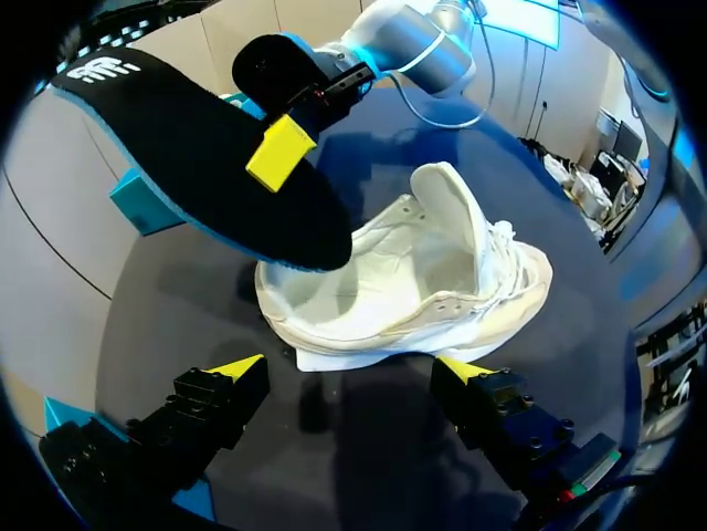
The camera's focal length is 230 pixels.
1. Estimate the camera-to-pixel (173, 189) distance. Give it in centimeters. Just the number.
6.4
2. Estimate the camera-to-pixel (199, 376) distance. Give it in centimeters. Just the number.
6.9
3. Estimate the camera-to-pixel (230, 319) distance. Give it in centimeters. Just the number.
25.0
